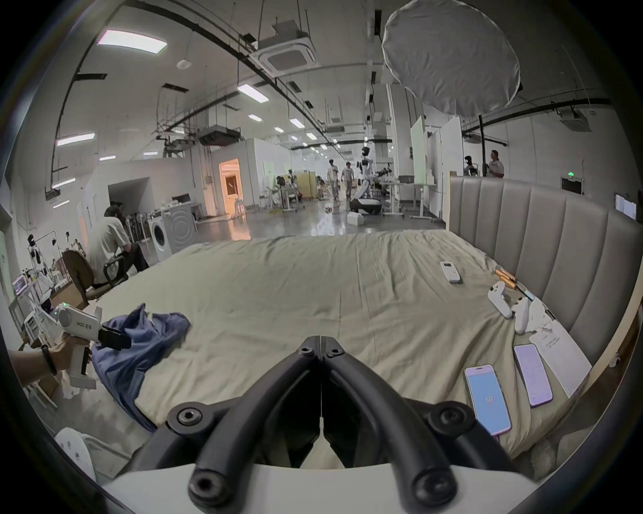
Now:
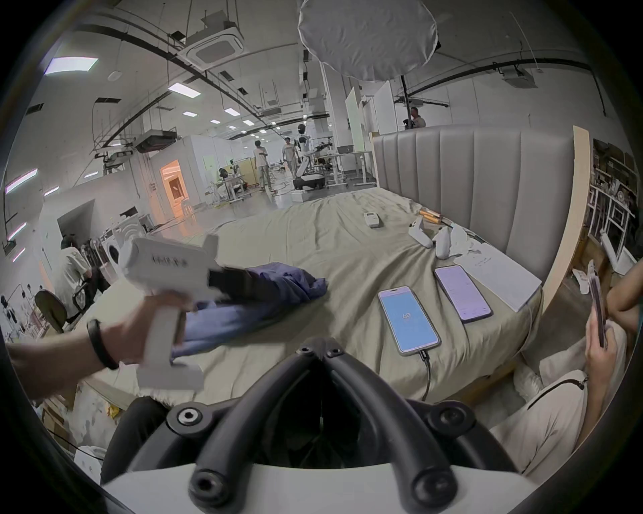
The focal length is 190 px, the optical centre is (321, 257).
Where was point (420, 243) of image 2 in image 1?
[500, 312]
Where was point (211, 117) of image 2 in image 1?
[275, 125]
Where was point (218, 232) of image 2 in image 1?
[274, 246]
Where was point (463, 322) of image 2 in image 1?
[531, 408]
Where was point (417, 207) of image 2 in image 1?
[492, 264]
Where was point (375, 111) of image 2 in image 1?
[440, 144]
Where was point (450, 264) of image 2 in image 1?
[526, 342]
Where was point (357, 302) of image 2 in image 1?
[444, 379]
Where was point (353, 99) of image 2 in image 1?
[419, 129]
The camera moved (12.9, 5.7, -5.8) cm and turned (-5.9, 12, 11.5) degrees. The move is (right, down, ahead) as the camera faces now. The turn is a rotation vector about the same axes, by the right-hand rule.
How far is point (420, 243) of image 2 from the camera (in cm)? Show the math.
In image 1: (500, 312)
Lens distortion: too large to triangulate
Depth ≈ 51.7 cm
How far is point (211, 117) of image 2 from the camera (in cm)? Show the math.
In image 1: (275, 125)
Lens distortion: too large to triangulate
Depth ≈ 540.0 cm
